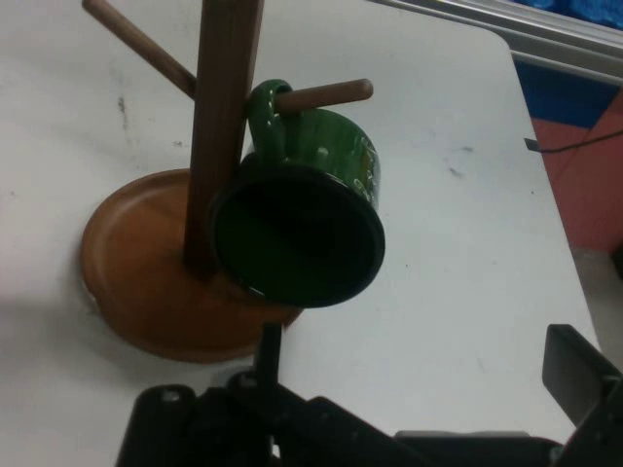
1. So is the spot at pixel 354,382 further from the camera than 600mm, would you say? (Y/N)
N
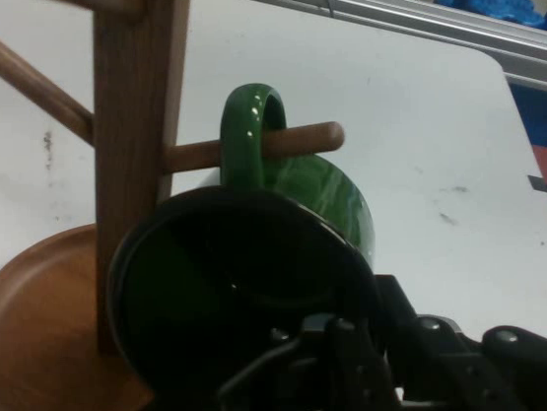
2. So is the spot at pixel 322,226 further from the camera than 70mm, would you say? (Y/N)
Y
